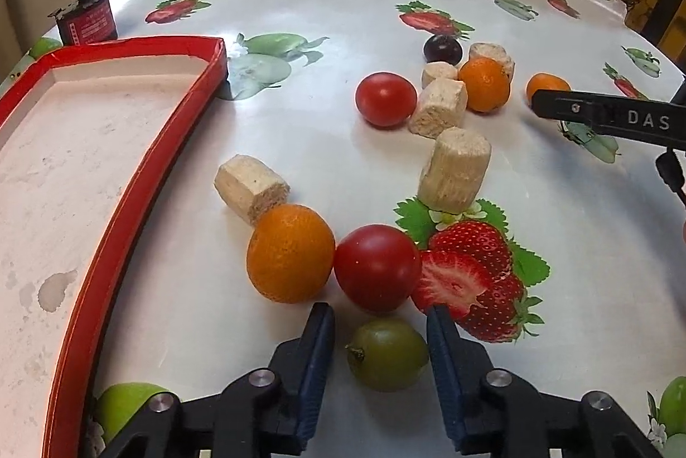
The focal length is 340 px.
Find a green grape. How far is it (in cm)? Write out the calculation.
Pixel: (387, 354)
Endpoints: (355, 377), (418, 332)
Size in pixels = √((418 - 355)² + (377 - 332)²) = 77 px
Real size ≈ 2.5 cm
Depth = focal length × real size / size in pixels = 340 × 2.5 / 77 = 11.0 cm
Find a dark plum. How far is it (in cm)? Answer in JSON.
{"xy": [443, 49], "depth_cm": 22.3}
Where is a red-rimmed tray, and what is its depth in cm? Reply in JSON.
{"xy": [140, 173], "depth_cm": 11.8}
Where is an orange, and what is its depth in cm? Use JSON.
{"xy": [291, 253], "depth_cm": 11.0}
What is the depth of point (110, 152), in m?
0.15
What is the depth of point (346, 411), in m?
0.11
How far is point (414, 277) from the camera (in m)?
0.12
